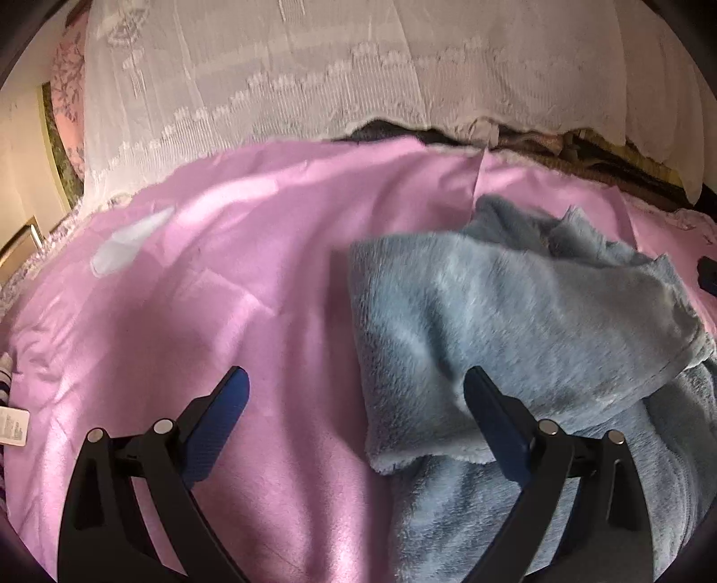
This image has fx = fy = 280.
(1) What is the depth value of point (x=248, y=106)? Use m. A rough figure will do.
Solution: 0.48
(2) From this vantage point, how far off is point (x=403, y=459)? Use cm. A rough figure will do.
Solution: 9
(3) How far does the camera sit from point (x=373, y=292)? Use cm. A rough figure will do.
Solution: 15
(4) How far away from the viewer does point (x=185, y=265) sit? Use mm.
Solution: 222
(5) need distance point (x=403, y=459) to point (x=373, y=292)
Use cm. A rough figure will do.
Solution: 8
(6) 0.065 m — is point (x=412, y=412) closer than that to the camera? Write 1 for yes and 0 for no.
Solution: 0
